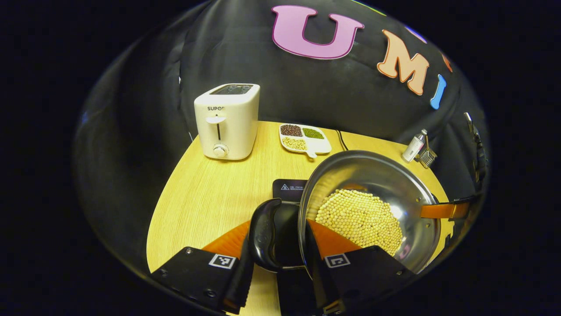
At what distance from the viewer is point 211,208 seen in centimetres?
21.8

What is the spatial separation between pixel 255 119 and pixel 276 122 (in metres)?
0.156

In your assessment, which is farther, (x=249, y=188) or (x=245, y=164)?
(x=245, y=164)

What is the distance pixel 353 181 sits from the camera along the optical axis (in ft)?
0.723

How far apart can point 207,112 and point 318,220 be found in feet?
0.892

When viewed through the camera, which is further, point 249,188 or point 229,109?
point 249,188

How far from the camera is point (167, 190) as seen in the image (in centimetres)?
21.6

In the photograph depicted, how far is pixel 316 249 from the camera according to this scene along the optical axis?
0.257 ft

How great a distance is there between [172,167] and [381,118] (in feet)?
3.094

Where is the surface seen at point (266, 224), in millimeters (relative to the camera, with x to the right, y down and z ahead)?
(-12, 61, 108)

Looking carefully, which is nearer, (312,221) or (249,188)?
(312,221)

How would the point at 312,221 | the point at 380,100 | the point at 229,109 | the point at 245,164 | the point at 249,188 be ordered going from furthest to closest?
the point at 380,100 > the point at 245,164 > the point at 249,188 > the point at 229,109 > the point at 312,221

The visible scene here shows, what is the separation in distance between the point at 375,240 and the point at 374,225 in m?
0.030

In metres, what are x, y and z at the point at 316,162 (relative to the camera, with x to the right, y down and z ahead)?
(0.095, 0.006, 0.366)

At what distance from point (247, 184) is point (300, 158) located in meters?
0.163

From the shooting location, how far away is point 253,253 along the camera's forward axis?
83 millimetres

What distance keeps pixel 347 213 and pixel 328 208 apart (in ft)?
0.114

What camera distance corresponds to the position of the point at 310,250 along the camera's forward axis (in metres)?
0.081

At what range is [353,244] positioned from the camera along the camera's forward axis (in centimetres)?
7.8

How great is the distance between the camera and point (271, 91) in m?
0.415

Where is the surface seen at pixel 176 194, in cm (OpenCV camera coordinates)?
(-21.0, 7.8, 21.8)

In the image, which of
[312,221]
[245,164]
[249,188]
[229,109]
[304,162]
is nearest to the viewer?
[312,221]

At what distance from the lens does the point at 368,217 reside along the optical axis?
18.3 cm
